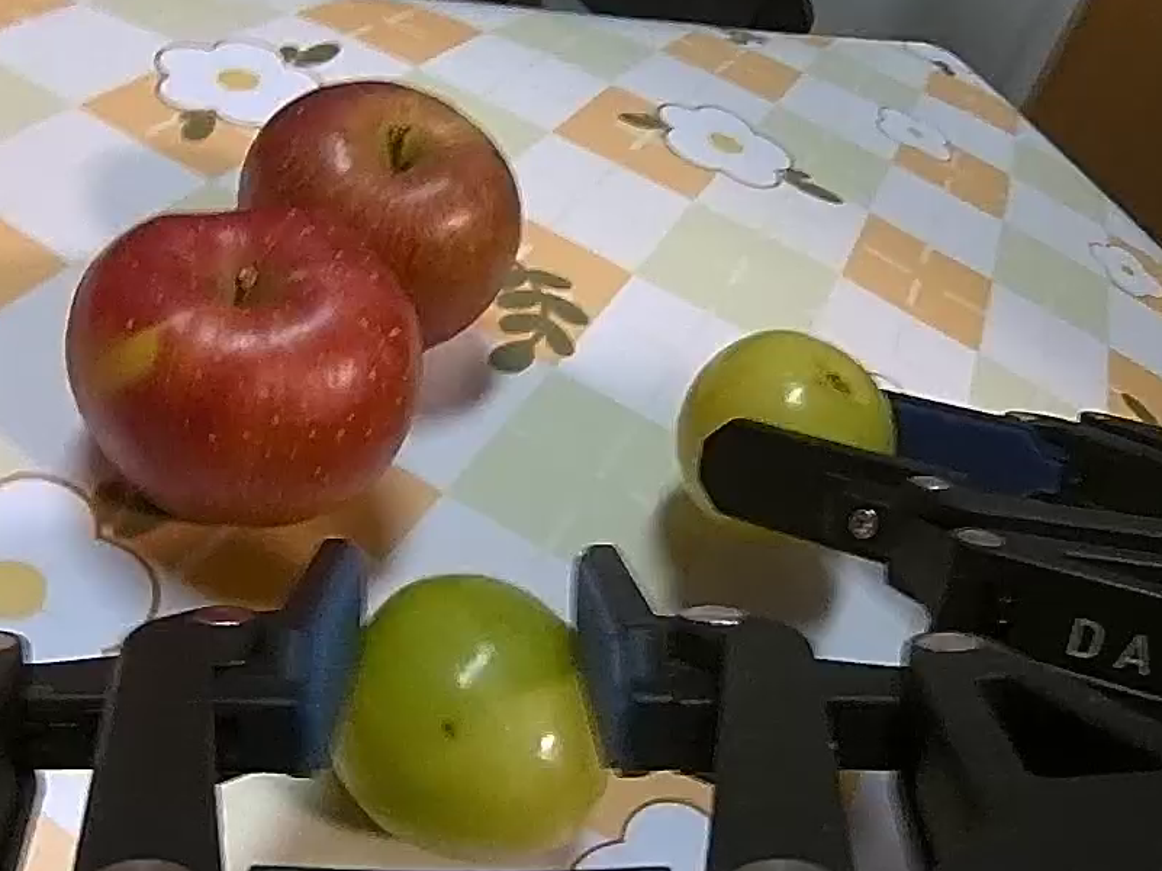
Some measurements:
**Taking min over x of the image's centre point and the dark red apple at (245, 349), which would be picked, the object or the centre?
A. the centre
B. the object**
B.

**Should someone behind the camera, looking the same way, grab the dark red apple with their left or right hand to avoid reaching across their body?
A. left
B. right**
A.

